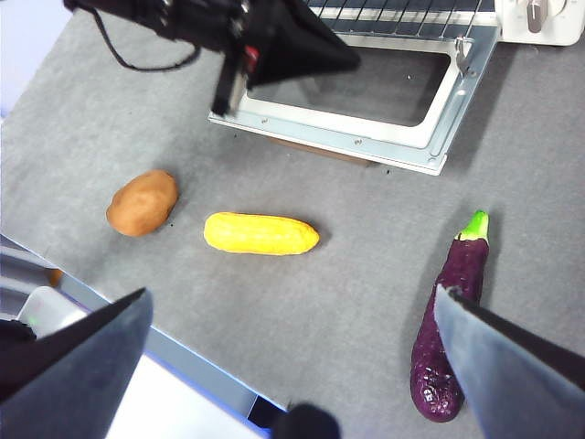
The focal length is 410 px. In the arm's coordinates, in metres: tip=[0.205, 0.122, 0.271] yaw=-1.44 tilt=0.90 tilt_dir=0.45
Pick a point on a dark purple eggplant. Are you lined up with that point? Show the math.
Dark purple eggplant: pixel (429, 340)
Spot straight below the gripper: (409, 379)
Offset right in the image ≈ 0.022 m
Offset up in the image ≈ 0.025 m
Image right, in the arm's axes = (cos(yaw), sin(yaw)) = (cos(-1.44), sin(-1.44)) = (0.130, -0.991)
Image up, in the arm's axes = (-sin(yaw), cos(yaw)) = (0.991, 0.130)
Move = offset right × image right + offset up × image up = 0.022 × (0.130, -0.991) + 0.025 × (0.991, 0.130) = (0.028, -0.019) m
Target = tip + move = (0.205, 0.122) + (0.028, -0.019) = (0.233, 0.103) m
Distance to move = √(0.028² + (-0.019)²) = 0.034 m
Lined up (within 0.02 m)? 0.034 ≥ 0.02, so no
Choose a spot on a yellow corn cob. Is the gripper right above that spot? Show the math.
Yellow corn cob: pixel (260, 233)
Spot straight below the gripper: (409, 379)
Offset right in the image ≈ -0.128 m
Offset up in the image ≈ 0.138 m
Image right, in the arm's axes = (cos(yaw), sin(yaw)) = (cos(-1.44), sin(-1.44)) = (0.130, -0.991)
Image up, in the arm's axes = (-sin(yaw), cos(yaw)) = (0.991, 0.130)
Move = offset right × image right + offset up × image up = -0.128 × (0.130, -0.991) + 0.138 × (0.991, 0.130) = (0.120, 0.145) m
Target = tip + move = (0.205, 0.122) + (0.120, 0.145) = (0.325, 0.267) m
Distance to move = √(0.120² + 0.145²) = 0.188 m
Lined up (within 0.02 m)? 0.188 ≥ 0.02, so no
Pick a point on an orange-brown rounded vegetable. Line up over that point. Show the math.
Orange-brown rounded vegetable: pixel (142, 204)
Spot straight below the gripper: (409, 379)
Offset right in the image ≈ -0.285 m
Offset up in the image ≈ 0.199 m
Image right, in the arm's axes = (cos(yaw), sin(yaw)) = (cos(-1.44), sin(-1.44)) = (0.130, -0.991)
Image up, in the arm's axes = (-sin(yaw), cos(yaw)) = (0.991, 0.130)
Move = offset right × image right + offset up × image up = -0.285 × (0.130, -0.991) + 0.199 × (0.991, 0.130) = (0.160, 0.308) m
Target = tip + move = (0.205, 0.122) + (0.160, 0.308) = (0.365, 0.430) m
Distance to move = √(0.160² + 0.308²) = 0.347 m
Already lined up (within 0.02 m)? 0.347 ≥ 0.02, so no
